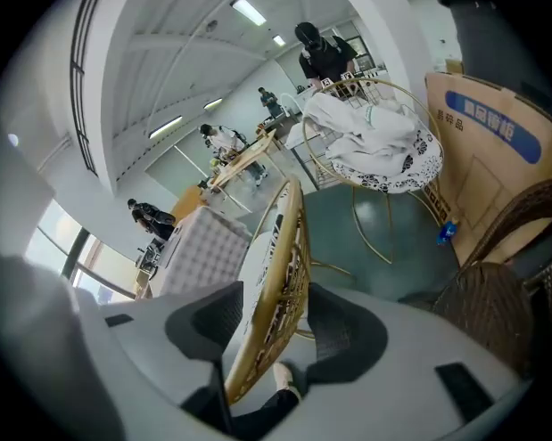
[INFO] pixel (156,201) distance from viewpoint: 138.0 in
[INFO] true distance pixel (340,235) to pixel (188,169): 230.1 in
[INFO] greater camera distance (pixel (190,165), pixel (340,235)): pixel (190,165)
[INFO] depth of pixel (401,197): 27.4 in
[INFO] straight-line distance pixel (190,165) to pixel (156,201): 81.5 in
